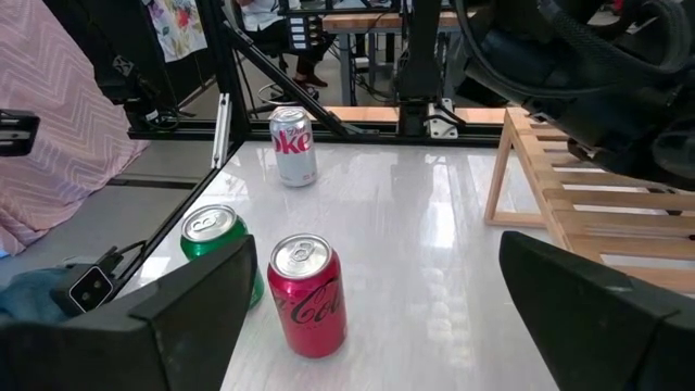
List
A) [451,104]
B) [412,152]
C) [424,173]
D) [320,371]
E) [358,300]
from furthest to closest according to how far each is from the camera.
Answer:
1. [451,104]
2. [412,152]
3. [424,173]
4. [358,300]
5. [320,371]

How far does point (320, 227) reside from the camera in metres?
0.530

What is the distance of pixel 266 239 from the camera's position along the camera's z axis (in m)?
0.515

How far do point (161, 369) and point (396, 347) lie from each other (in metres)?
0.343

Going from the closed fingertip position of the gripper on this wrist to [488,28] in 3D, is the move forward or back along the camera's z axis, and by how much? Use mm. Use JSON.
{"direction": "forward", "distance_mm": 117}

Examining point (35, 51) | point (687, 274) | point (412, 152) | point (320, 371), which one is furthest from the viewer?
point (35, 51)

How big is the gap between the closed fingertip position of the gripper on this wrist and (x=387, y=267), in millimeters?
360

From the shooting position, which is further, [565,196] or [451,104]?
[451,104]

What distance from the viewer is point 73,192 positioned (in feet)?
7.293

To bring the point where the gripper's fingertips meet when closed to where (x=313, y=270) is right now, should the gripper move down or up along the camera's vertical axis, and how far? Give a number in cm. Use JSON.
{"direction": "down", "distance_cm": 4.5}

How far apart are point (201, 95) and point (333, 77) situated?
4.634 feet

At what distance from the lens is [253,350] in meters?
0.376

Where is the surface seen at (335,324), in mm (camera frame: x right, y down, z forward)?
(-12, 123, 334)

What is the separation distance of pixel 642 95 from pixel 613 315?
0.199 m

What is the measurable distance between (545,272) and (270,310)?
378 mm

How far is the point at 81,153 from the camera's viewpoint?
7.478 feet

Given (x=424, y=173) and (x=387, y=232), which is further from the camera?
(x=424, y=173)

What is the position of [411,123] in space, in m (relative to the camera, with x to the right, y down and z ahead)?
(0.127, -0.143, 0.697)

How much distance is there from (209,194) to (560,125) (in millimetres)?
546

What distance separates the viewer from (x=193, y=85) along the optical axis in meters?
3.423

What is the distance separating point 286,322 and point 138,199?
7.401 ft

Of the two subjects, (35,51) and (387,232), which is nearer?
(387,232)

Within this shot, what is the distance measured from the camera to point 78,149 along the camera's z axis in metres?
2.263

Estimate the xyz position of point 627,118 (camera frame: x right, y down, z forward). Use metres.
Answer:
(0.168, -0.046, 0.209)

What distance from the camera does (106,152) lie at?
2.465 meters

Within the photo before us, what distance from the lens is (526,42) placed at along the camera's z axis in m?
0.216

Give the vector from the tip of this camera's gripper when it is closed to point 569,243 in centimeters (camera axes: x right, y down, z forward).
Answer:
(14.1, 1.5, 12.8)
